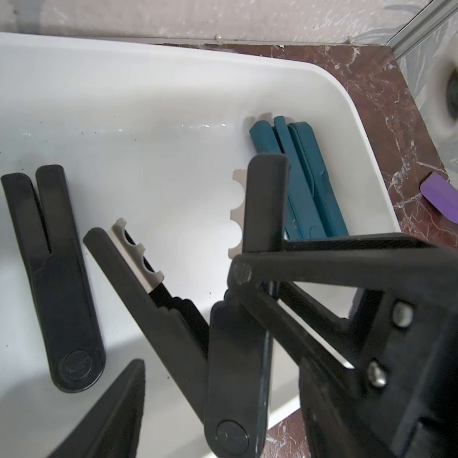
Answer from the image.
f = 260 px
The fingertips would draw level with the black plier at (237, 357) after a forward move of 11 mm.
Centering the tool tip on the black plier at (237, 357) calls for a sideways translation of 7 mm to the right.
